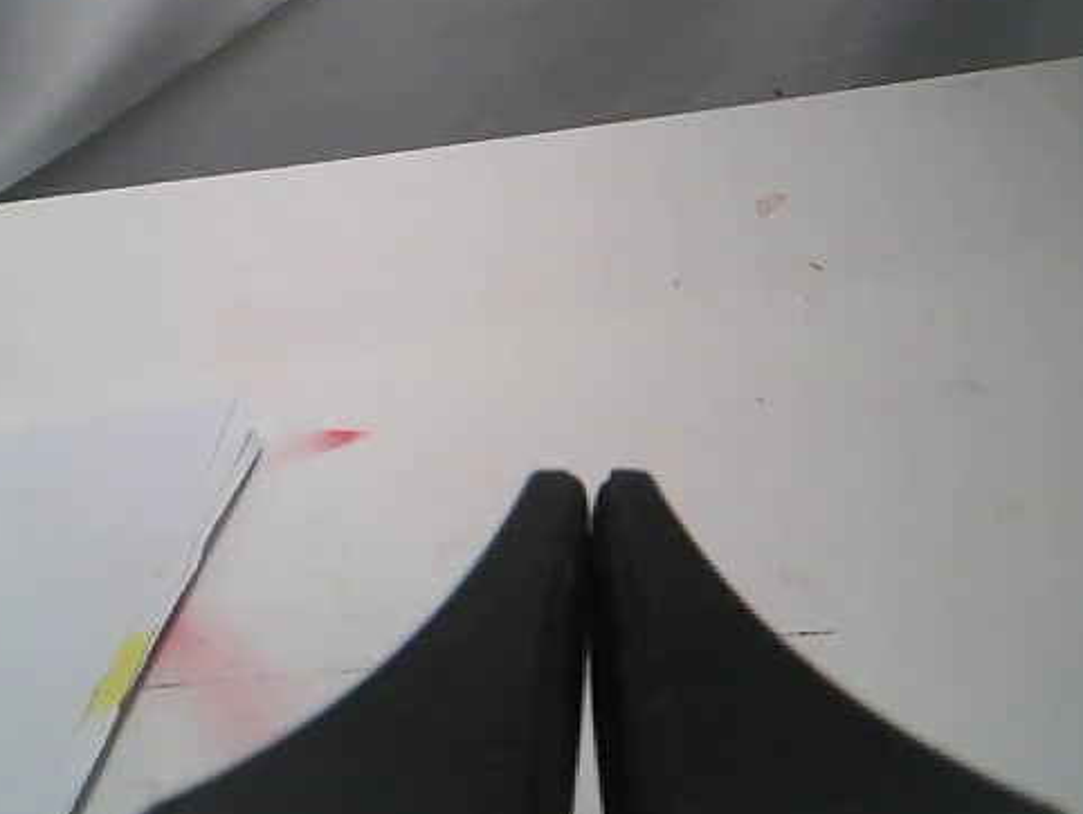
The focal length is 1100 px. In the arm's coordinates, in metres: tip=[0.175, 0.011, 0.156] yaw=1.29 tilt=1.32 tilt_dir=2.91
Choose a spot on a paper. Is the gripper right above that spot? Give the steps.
Paper: at (28, 558)
Going straight down, the gripper lands: below the picture
Error right in the picture ≈ -0.236 m
Error up in the picture ≈ 0.209 m
Picture right, in the arm's axes = (cos(yaw), sin(yaw)) = (cos(1.29), sin(1.29)) = (0.277, 0.961)
Picture up, in the arm's axes = (-sin(yaw), cos(yaw)) = (-0.961, 0.277)
Move = error right × picture right + error up × picture up = -0.236 × (0.277, 0.961) + 0.209 × (-0.961, 0.277) = (-0.266, -0.169) m
Goal = tip + move = (0.175, 0.011) + (-0.266, -0.169) = (-0.091, -0.158) m
Length of the move = √((-0.266)² + (-0.169)²) = 0.315 m
Lined up (within 0.02 m)? 0.315 ≥ 0.02, so no
